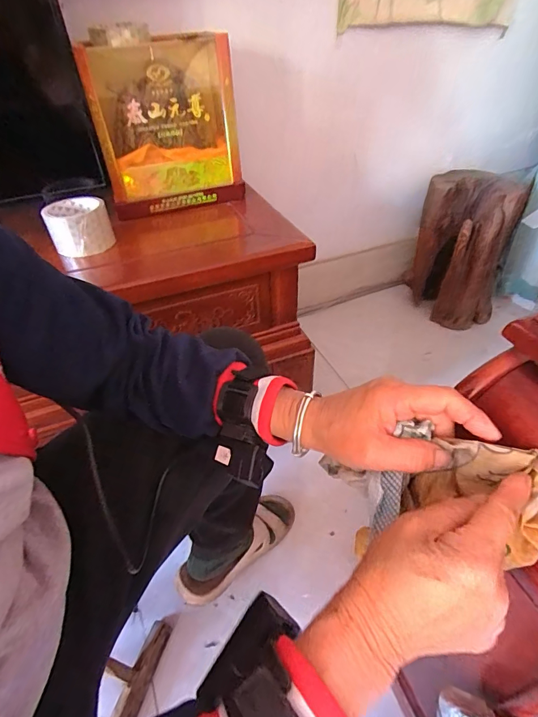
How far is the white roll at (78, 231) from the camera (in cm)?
61.8
